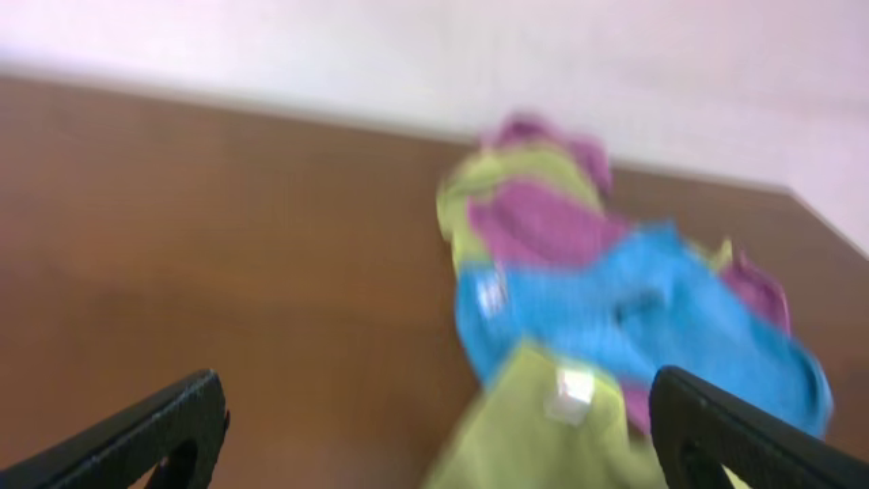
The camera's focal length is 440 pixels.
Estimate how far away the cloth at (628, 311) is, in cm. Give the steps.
Actual span: about 26.5 cm
Endpoints: (458, 285), (788, 337)
Span in pixels = sqrt((788 - 458)^2 + (337 - 285)^2) = 334 px
Distance from the camera = focal length * actual span / span in pixels = 440 * 26.5 / 334 = 34.9 cm
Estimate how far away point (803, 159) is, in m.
0.593
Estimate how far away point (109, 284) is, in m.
0.331
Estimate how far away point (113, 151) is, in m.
0.467
